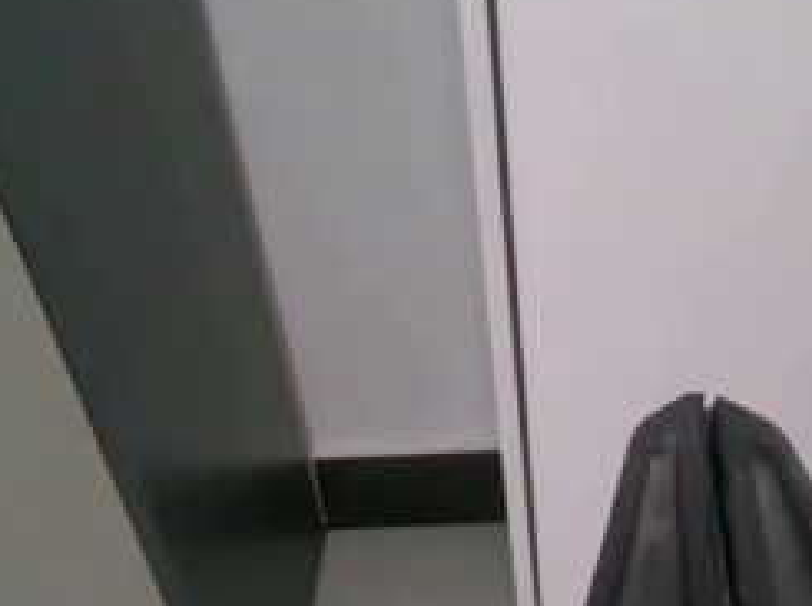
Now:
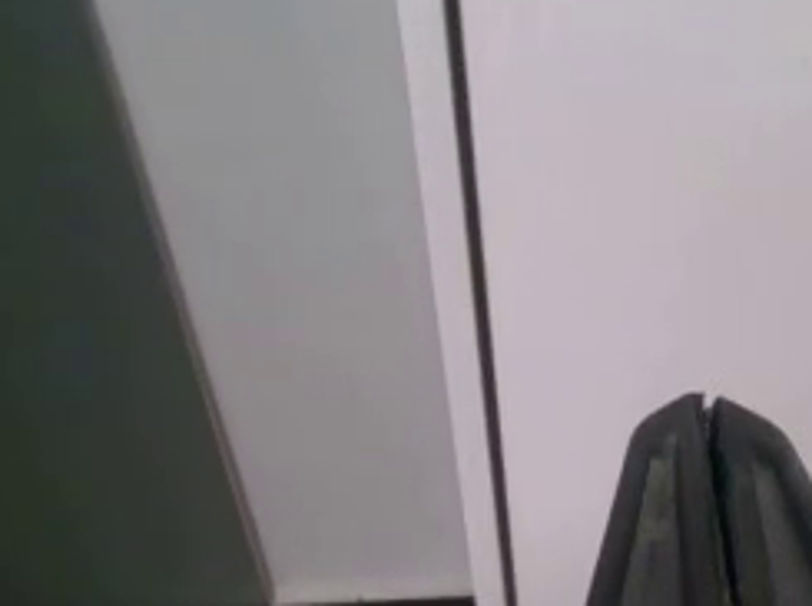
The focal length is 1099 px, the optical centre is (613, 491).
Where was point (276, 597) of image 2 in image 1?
[314, 450]
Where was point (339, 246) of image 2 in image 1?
[375, 124]
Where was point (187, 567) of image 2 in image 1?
[246, 392]
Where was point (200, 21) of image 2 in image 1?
out of view
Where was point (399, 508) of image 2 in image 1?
[420, 368]
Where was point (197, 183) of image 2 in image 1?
[259, 67]
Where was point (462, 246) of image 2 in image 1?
[488, 20]
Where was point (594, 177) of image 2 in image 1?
out of view
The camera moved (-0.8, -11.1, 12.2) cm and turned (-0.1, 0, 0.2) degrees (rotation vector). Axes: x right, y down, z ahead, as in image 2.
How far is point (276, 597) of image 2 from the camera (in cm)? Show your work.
Match in image 1: (314, 450)
Lens distortion: small
With the camera's turn undone = (314, 450) rotated by (0.1, 0, -0.2) degrees = (314, 449)
Parallax in y = 449 − 597 = -148 px
Pixels from centre = 449 − 491 = -42 px
Depth = (focal length × move down − pixels from centre × move ahead) ÷ parallax = (1099 × (-11.1) − (-42) × 12.2) ÷ (-148) = (-12198.9 − (-512.4)) ÷ (-148) = -11686.5 ÷ (-148) = 79.0 cm
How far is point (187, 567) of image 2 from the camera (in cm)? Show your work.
Match in image 1: (246, 392)
Lens distortion: small
With the camera's turn undone = (246, 392) rotated by (0.1, 0, -0.2) degrees = (246, 391)
Parallax in y = 391 − 567 = -176 px
Pixels from centre = 391 − 491 = -100 px
Depth = (focal length × move down − pixels from centre × move ahead) ÷ parallax = (1099 × (-11.1) − (-100) × 12.2) ÷ (-176) = (-12198.9 − (-1220)) ÷ (-176) = -10978.9 ÷ (-176) = 62.4 cm
